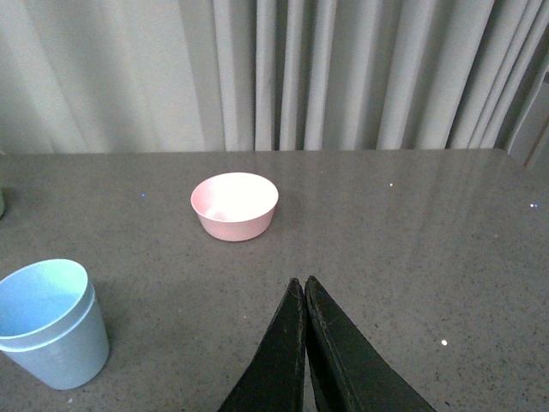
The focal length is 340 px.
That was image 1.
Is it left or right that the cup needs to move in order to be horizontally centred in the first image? right
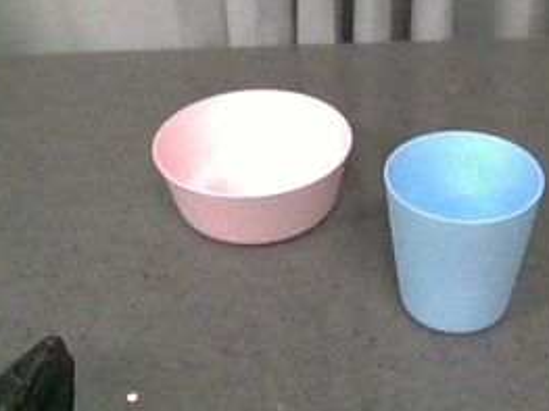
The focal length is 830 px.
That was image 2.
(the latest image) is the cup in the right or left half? right
